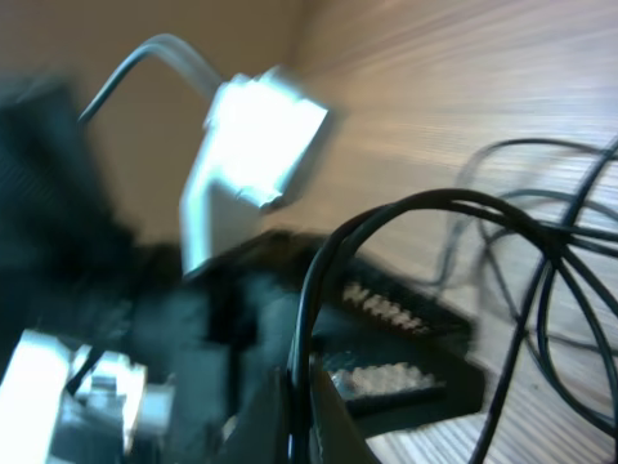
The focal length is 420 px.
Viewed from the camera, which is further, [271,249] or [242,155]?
[271,249]

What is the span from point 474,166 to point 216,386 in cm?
27.9

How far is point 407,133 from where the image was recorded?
0.43m

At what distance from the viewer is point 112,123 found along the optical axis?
2.416 ft

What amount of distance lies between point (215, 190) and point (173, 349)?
0.188ft

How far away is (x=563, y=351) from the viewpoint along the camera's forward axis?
246 millimetres

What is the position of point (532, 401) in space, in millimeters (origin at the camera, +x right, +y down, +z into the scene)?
(136, 103, 255)

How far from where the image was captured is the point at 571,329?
24.5 centimetres

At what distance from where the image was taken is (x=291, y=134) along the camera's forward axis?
0.14 metres

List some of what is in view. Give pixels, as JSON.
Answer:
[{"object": "cable strand", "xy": [316, 298]}]

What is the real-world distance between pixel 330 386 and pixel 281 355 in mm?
52

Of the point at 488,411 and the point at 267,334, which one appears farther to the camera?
the point at 488,411

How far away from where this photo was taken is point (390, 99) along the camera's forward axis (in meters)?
0.47

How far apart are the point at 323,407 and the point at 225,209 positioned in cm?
9.9

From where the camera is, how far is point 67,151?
151 mm

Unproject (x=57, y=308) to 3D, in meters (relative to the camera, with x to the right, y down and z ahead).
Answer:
(-0.105, 0.032, 0.170)

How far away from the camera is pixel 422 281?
359 mm

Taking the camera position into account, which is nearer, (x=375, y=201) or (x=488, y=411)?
(x=488, y=411)
